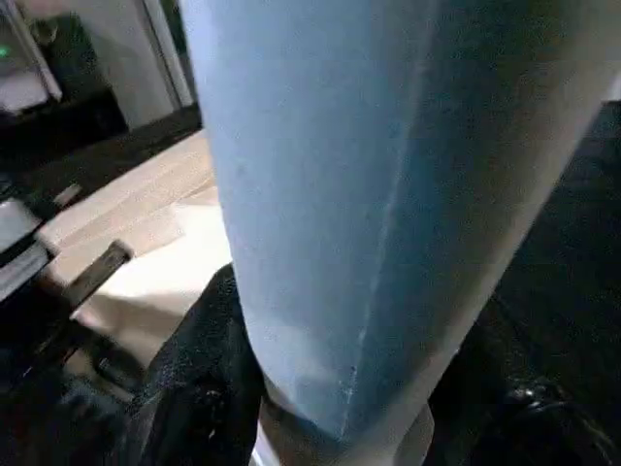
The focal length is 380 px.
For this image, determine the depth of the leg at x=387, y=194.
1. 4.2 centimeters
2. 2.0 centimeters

1

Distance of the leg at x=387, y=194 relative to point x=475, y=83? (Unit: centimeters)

1.4 centimeters

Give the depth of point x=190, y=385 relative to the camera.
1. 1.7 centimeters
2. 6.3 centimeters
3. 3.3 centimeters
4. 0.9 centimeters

2

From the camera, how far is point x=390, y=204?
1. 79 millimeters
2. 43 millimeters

2

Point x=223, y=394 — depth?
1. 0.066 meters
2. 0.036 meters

1

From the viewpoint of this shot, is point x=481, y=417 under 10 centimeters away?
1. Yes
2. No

1

